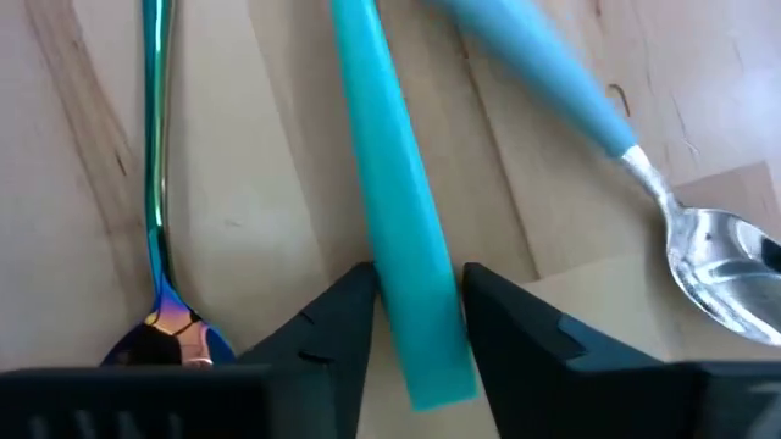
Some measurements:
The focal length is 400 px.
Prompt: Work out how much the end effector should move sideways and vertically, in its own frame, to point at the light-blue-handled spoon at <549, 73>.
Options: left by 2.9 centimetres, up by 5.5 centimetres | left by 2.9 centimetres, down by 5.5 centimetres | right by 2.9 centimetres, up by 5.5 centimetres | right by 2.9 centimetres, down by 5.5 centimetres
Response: right by 2.9 centimetres, up by 5.5 centimetres

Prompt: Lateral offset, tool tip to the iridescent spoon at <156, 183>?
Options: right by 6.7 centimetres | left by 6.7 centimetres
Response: left by 6.7 centimetres

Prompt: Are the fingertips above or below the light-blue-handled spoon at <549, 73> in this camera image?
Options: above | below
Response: below

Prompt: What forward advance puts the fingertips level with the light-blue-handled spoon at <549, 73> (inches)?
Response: 0.4 inches

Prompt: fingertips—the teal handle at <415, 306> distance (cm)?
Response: 1.8 centimetres

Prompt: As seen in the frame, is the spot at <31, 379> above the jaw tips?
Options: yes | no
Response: no

